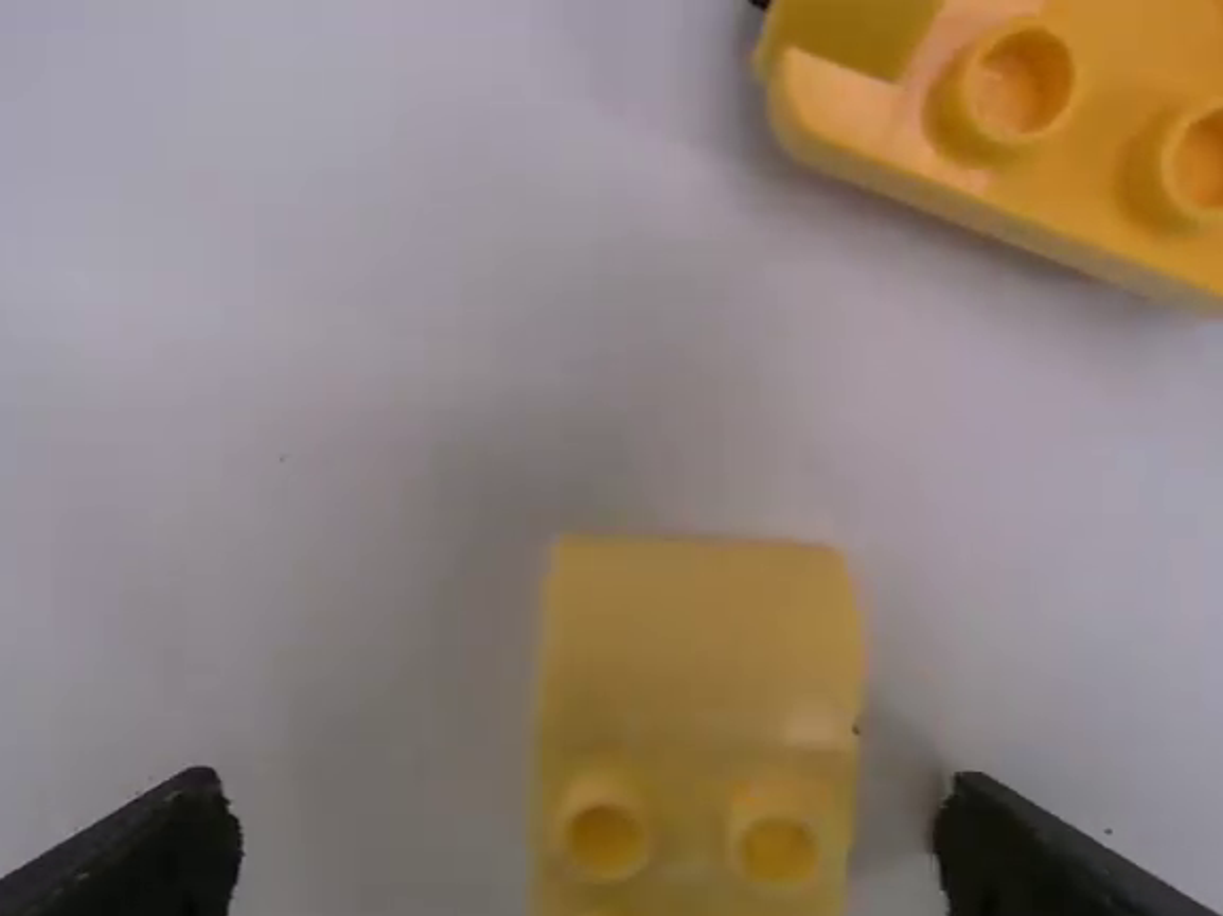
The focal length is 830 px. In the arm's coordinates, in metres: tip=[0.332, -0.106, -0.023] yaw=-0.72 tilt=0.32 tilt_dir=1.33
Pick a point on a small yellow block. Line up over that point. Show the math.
Small yellow block: at (698, 660)
Going straight down, the gripper lands at: (581, 817)
Gap right in the image ≈ 0.012 m
Gap up in the image ≈ 0.024 m
Image right, in the arm's axes = (cos(yaw), sin(yaw)) = (cos(-0.72), sin(-0.72)) = (0.752, -0.659)
Image up, in the arm's axes = (-sin(yaw), cos(yaw)) = (0.659, 0.752)
Move = gap right × image right + gap up × image up = 0.012 × (0.752, -0.659) + 0.024 × (0.659, 0.752) = (0.025, 0.010) m
Goal = tip + move = (0.332, -0.106) + (0.025, 0.010) = (0.357, -0.096) m
Distance to move = √(0.025² + 0.010²) = 0.027 m
Lined up before moving (within 0.02 m)? 0.027 ≥ 0.02, so no
